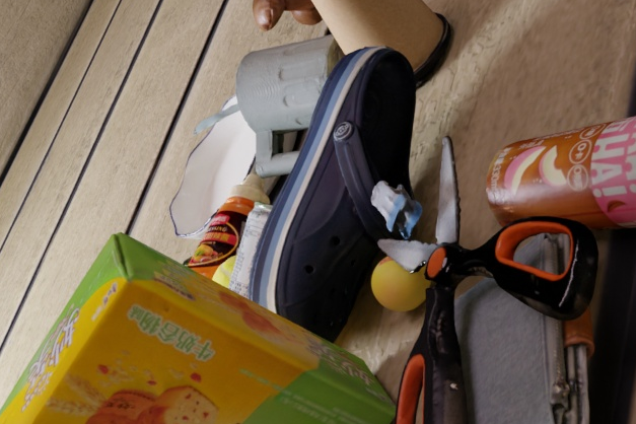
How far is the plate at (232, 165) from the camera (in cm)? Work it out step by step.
Edges: (272, 129), (175, 235)
Actual size across the view ≈ 15.8 cm
Apparent size = √((272 - 175)² + (235 - 129)²) = 144 px
Focal length ≈ 930 px
Depth = focal length × actual size / apparent size = 930 × 15.8 / 144 = 102.0 cm
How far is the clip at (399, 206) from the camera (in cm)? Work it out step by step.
Edges: (373, 187), (414, 227)
Actual size across the view ≈ 3.7 cm
Apparent size = √((414 - 373)² + (227 - 187)²) = 57 px
Depth = focal length × actual size / apparent size = 930 × 3.7 / 57 = 60.4 cm
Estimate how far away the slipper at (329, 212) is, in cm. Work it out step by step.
Edges: (407, 61), (295, 323)
Actual size across the view ≈ 21.1 cm
Apparent size = √((407 - 295)² + (323 - 61)²) = 285 px
Depth = focal length × actual size / apparent size = 930 × 21.1 / 285 = 68.9 cm
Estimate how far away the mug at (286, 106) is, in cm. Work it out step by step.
Edges: (326, 35), (264, 177)
Actual size across the view ≈ 14.5 cm
Apparent size = √((326 - 264)² + (177 - 35)²) = 155 px
Depth = focal length × actual size / apparent size = 930 × 14.5 / 155 = 87.0 cm
